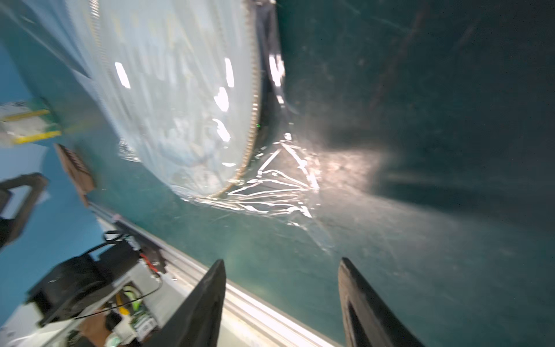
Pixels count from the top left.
Based on this photo, what's the distance between the spot at (471, 318) and the spot at (158, 332)?
[1] 9.0cm
[2] 5.0cm
[3] 16.3cm
3
Based on this photo, what's the distance between the spot at (358, 92) and the spot at (261, 279)?
[1] 20.2cm
[2] 39.8cm
1
Based on this photo, what's the distance between the spot at (81, 220) and the spot at (59, 98)?
[1] 43.7cm
[2] 25.0cm
1
